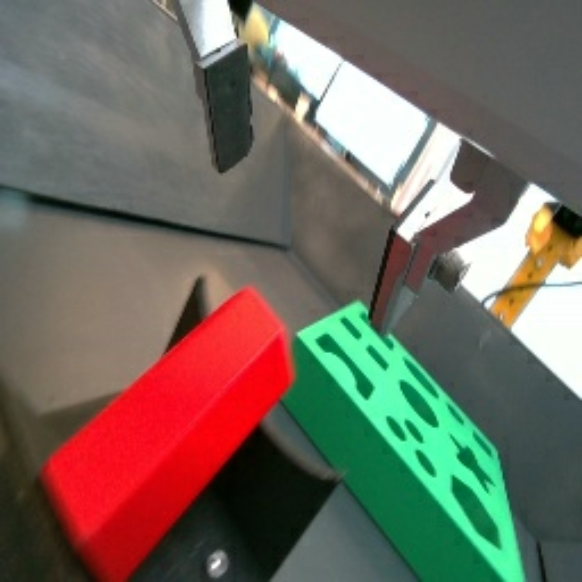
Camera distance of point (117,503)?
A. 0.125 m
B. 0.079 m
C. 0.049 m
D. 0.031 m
A
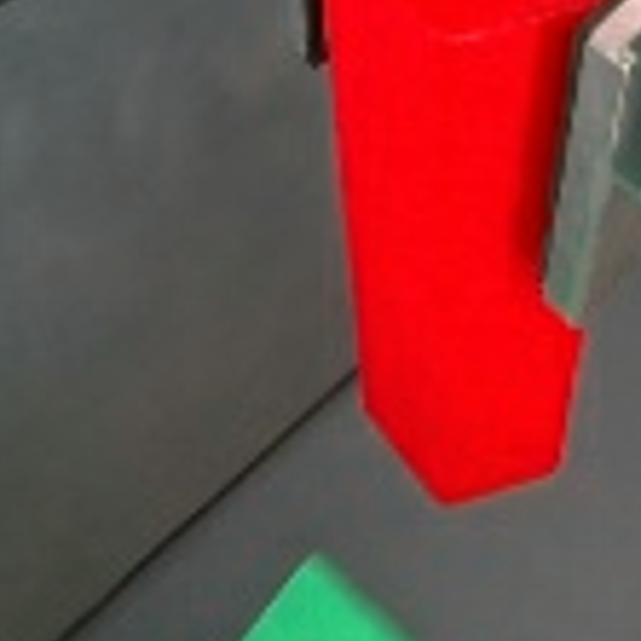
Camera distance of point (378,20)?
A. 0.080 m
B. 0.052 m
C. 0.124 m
C
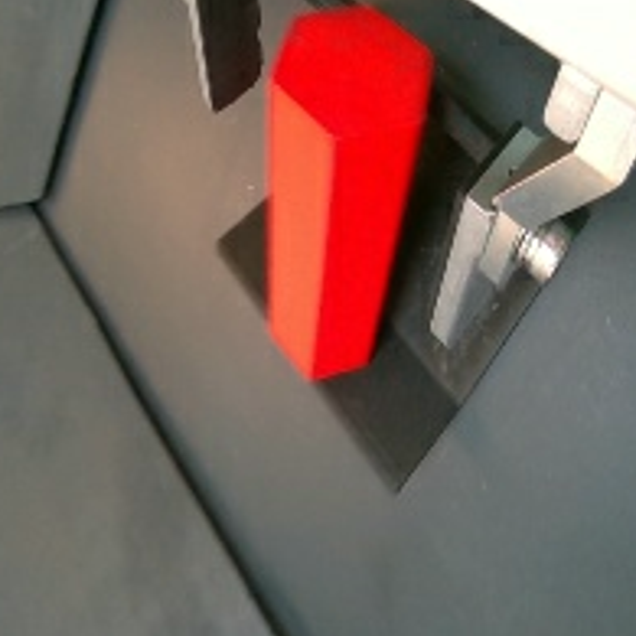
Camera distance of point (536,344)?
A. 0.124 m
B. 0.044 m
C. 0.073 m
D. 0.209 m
D
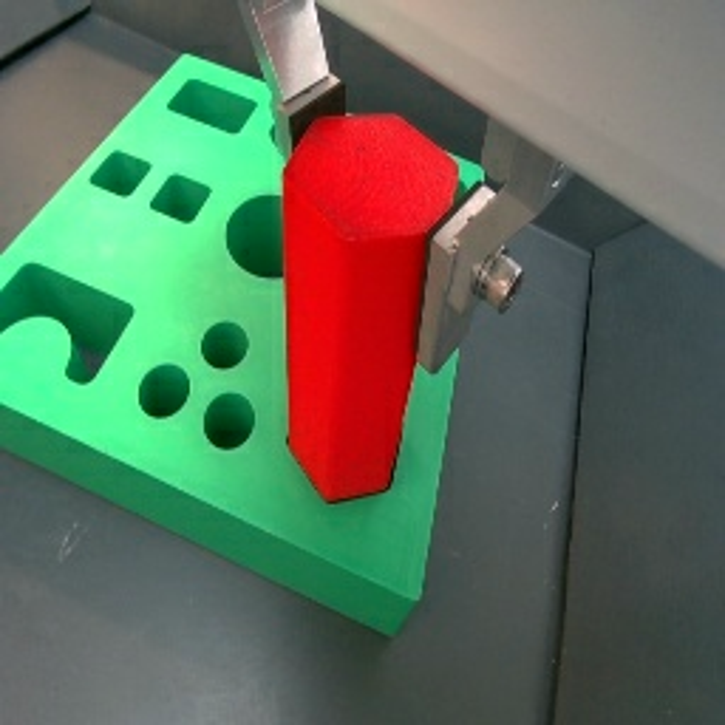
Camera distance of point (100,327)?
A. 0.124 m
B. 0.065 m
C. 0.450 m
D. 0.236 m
D
